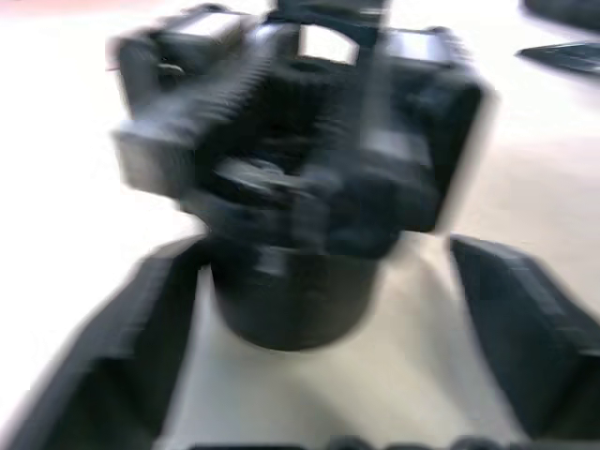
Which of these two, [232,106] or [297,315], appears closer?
[232,106]

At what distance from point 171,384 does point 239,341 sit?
2.6 cm

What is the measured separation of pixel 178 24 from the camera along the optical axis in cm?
7.0

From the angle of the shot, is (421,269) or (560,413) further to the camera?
(421,269)

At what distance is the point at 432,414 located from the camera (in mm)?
84

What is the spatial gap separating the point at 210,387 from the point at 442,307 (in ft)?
0.219

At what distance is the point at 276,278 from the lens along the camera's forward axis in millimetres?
76

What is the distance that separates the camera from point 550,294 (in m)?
0.067

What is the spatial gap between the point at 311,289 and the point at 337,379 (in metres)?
0.029

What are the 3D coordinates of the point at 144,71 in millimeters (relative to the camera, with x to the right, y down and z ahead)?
(-28, -27, 65)

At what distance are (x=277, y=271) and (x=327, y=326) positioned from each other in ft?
0.075

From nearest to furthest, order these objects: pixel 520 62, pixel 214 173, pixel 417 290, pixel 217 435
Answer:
pixel 214 173
pixel 217 435
pixel 417 290
pixel 520 62

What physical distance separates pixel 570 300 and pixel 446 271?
0.049 meters

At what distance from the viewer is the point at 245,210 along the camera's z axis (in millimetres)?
57

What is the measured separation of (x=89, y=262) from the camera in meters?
0.115

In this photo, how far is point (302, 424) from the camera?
0.083 m

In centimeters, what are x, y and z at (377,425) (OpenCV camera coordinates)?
(1.7, 4.5, 8.3)

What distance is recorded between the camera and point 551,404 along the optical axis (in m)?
0.062

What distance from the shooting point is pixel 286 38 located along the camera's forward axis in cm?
8.4

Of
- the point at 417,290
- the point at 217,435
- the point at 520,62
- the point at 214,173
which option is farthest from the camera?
the point at 520,62

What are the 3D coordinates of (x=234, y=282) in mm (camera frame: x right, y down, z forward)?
(-15, 13, 83)

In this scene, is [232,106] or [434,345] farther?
[434,345]

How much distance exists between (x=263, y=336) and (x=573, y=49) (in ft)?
1.058
